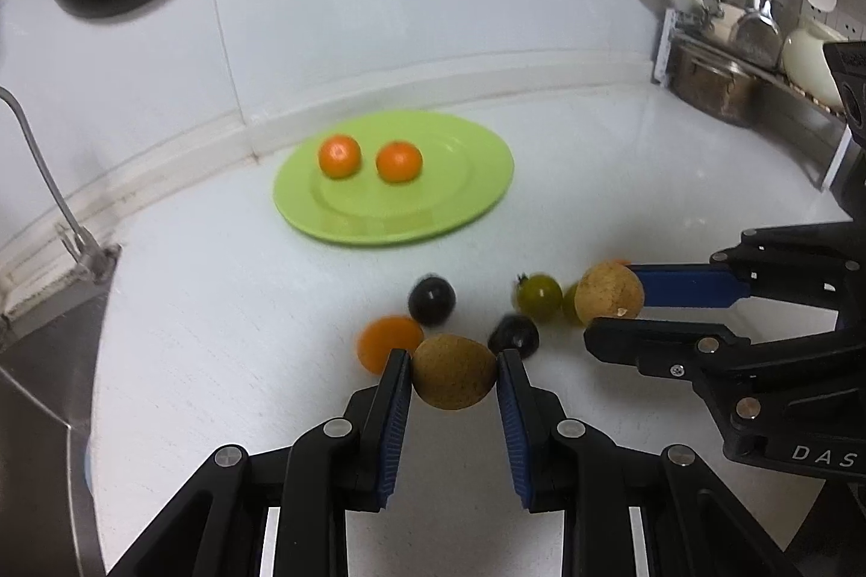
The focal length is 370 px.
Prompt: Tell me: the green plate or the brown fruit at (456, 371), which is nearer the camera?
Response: the brown fruit

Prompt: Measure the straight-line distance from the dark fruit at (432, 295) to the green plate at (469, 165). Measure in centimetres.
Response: 16.6 cm

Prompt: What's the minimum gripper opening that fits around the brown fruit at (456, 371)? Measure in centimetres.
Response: 2.6 cm

